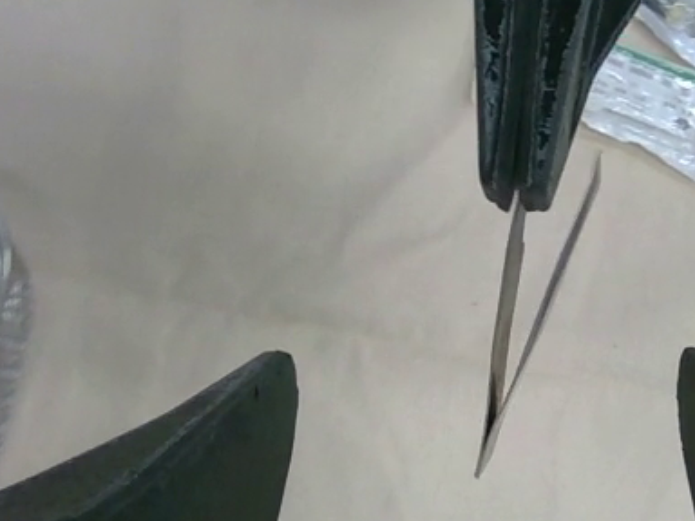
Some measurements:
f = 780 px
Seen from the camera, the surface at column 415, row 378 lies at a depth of 32.4 cm.
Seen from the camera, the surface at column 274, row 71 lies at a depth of 33.9 cm.
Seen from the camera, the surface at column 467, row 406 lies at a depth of 32.3 cm.
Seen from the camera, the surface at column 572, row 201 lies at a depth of 33.9 cm.
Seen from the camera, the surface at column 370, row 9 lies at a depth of 34.6 cm.
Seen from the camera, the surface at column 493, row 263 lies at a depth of 33.2 cm.
